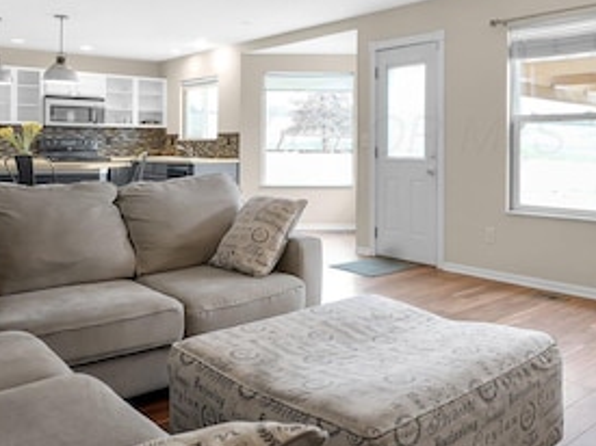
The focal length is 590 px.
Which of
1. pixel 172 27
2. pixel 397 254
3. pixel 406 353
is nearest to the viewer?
pixel 406 353

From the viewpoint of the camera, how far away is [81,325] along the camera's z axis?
8.31ft

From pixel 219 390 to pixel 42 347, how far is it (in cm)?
62

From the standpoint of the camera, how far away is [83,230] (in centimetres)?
304

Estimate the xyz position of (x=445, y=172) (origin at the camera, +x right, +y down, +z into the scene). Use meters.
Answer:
(1.28, -0.44, 4.86)

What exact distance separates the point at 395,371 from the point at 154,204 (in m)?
1.90

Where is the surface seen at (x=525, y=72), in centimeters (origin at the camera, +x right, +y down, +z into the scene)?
(176, -116, 417)

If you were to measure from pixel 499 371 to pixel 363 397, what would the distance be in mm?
455

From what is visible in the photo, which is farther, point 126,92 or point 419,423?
point 126,92

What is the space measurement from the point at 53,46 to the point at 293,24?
3.88m

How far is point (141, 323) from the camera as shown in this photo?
8.60 ft

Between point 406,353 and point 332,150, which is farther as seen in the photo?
point 332,150

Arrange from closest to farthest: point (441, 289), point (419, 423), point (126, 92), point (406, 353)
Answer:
1. point (419, 423)
2. point (406, 353)
3. point (441, 289)
4. point (126, 92)

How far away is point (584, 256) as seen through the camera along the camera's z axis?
3.86 m

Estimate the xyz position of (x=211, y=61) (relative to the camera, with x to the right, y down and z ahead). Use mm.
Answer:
(-1145, -2308, 8448)

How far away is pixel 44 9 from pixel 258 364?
5560mm

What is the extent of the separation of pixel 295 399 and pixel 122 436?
0.42 meters

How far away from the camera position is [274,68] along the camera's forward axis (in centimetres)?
762

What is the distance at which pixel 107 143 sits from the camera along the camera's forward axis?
9655 millimetres

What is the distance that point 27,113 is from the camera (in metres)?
8.83

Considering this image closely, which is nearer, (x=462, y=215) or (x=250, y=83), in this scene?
(x=462, y=215)

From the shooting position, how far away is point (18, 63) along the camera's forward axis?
8866mm

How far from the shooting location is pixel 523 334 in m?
1.98
